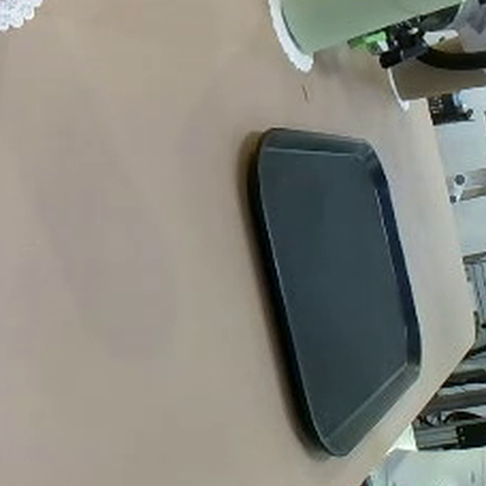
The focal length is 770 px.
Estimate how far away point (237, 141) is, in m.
0.567
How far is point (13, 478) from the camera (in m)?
0.295
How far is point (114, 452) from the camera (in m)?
0.361
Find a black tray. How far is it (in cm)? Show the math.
Location: (316, 184)
Opposite edges: (305, 133), (371, 427)
Size in the image = sqrt((371 - 305)^2 + (427 - 133)^2) = 301 px
Actual size ≈ 26.7 cm
Depth = focal length * actual size / size in the image = 770 * 26.7 / 301 = 68.3 cm
